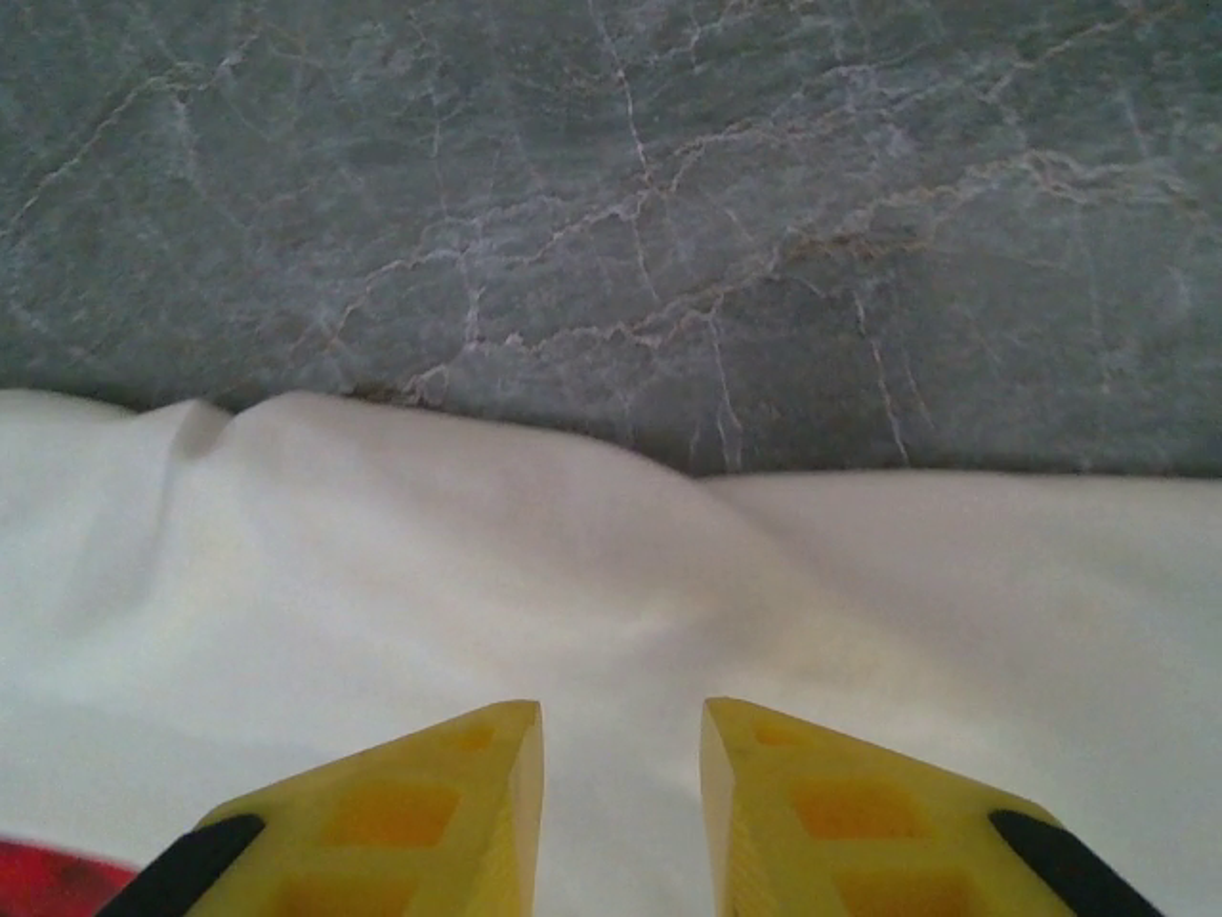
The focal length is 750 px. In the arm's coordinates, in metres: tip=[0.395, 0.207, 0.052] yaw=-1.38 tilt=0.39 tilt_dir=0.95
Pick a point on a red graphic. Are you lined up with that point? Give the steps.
Red graphic: pixel (44, 883)
Spot straight below the gripper: (671, 638)
Gap right in the image ≈ -0.131 m
Gap up in the image ≈ -0.065 m
Image right, in the arm's axes = (cos(yaw), sin(yaw)) = (cos(-1.38), sin(-1.38)) = (0.190, -0.982)
Image up, in the arm's axes = (-sin(yaw), cos(yaw)) = (0.982, 0.190)
Move = gap right × image right + gap up × image up = -0.131 × (0.190, -0.982) + (-0.065) × (0.982, 0.190) = (-0.089, 0.116) m
Target = tip + move = (0.395, 0.207) + (-0.089, 0.116) = (0.306, 0.323) m
Length of the move = √((-0.089)² + 0.116²) = 0.146 m
Lined up (within 0.02 m)? 0.146 ≥ 0.02, so no
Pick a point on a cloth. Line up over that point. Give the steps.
Cloth: pixel (252, 597)
Spot straight below the gripper: (671, 638)
Gap right in the image ≈ -0.074 m
Gap up in the image ≈ 0.002 m
Image right, in the arm's axes = (cos(yaw), sin(yaw)) = (cos(-1.38), sin(-1.38)) = (0.190, -0.982)
Image up, in the arm's axes = (-sin(yaw), cos(yaw)) = (0.982, 0.190)
Move = gap right × image right + gap up × image up = -0.074 × (0.190, -0.982) + 0.002 × (0.982, 0.190) = (-0.012, 0.073) m
Target = tip + move = (0.395, 0.207) + (-0.012, 0.073) = (0.383, 0.280) m
Length of the move = √((-0.012)² + 0.073²) = 0.074 m
Lined up to begin with (within 0.02 m)? 0.074 ≥ 0.02, so no
